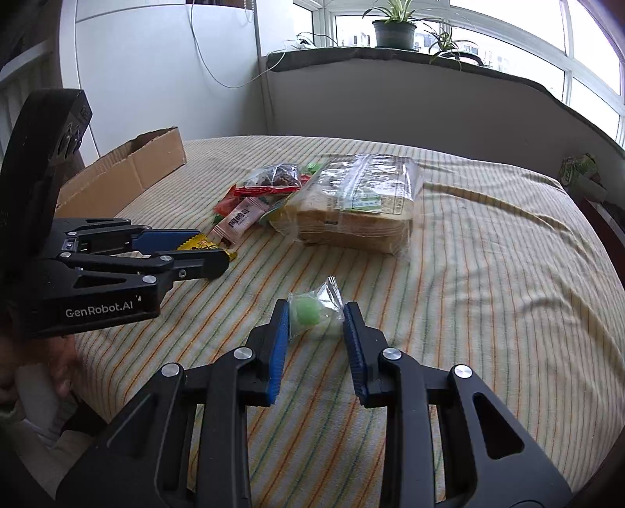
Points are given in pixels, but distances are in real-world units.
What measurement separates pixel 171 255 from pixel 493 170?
0.392m

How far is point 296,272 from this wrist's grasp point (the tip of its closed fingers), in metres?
0.034

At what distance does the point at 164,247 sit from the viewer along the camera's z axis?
15.5 cm

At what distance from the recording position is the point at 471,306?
0.400ft

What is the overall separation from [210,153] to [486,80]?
749 millimetres

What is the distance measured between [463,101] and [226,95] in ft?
2.311

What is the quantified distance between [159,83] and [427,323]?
0.638 metres

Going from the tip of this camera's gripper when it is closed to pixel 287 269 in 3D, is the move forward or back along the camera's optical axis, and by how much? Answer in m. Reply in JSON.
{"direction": "forward", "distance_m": 0.027}

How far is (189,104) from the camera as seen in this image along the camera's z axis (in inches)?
18.78

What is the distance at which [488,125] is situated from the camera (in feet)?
1.682

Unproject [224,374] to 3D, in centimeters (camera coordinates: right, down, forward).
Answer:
(-2.8, 4.0, 6.5)

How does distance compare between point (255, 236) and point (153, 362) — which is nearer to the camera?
point (153, 362)

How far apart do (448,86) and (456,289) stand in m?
0.679

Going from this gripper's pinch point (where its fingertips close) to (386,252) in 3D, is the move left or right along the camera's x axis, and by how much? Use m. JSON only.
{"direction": "right", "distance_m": 0.048}

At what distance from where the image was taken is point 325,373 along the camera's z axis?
0.104 meters

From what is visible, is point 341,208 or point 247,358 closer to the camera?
point 247,358

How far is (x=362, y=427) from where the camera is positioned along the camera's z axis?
0.272 ft

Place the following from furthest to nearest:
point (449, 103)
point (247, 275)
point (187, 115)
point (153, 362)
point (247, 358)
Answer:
point (449, 103), point (187, 115), point (247, 275), point (153, 362), point (247, 358)

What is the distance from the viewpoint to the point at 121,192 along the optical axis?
0.239 metres

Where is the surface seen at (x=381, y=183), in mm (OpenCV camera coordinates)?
(46, -43, 155)

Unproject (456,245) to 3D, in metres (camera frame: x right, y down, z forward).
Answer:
(0.111, -0.001, 0.163)

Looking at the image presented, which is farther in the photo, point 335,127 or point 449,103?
point 335,127

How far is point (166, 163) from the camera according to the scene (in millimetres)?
300

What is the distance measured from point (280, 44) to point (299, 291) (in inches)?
39.78

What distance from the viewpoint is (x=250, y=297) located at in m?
0.141

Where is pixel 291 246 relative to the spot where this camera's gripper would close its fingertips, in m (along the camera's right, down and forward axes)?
(-0.017, -0.037, 0.044)

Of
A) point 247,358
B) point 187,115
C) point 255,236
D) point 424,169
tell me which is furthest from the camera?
point 187,115
